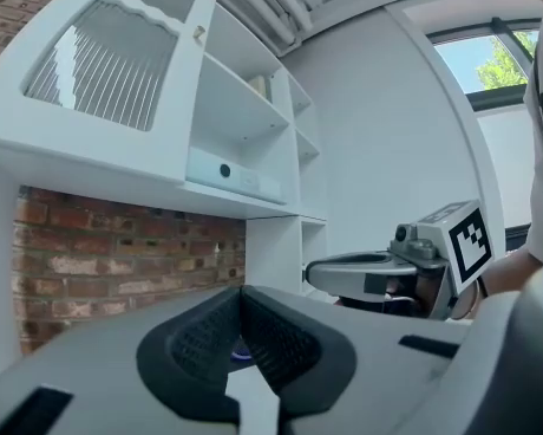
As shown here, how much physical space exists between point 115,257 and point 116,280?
0.070 meters

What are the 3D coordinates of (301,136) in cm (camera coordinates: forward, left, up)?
(69.2, -13.1, 32.8)

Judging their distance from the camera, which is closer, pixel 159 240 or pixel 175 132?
pixel 175 132

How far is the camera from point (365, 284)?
0.524 ft

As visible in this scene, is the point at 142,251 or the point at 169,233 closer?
the point at 142,251

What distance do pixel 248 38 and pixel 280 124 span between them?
37.3cm

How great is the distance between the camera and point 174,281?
54.2cm

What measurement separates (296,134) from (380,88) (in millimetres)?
733

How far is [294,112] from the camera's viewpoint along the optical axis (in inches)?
36.76

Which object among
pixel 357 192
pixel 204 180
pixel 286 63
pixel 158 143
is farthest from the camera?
pixel 286 63

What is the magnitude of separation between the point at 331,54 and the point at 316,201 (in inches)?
44.52

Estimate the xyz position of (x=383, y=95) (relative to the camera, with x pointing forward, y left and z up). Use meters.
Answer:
(0.854, -0.688, 0.690)

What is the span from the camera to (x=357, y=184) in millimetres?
952

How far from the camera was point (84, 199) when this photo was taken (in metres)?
0.311

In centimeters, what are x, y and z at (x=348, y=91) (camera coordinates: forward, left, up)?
(95.9, -52.3, 77.8)

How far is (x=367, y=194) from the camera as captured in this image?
3.020ft

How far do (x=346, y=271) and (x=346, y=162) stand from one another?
962 mm

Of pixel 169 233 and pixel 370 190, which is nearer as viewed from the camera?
pixel 169 233

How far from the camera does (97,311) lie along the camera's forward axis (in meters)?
0.327

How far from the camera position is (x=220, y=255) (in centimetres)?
72.4

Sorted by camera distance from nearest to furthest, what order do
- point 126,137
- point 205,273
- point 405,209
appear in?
point 126,137 → point 205,273 → point 405,209

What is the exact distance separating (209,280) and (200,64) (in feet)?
2.317

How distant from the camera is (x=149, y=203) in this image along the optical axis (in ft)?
1.346
